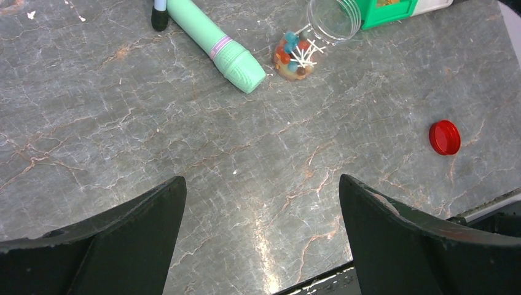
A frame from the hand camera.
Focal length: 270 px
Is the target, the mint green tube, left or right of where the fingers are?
left

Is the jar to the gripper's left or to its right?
right

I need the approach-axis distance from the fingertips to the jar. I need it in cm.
21.1

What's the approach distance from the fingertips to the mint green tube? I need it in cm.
20.5

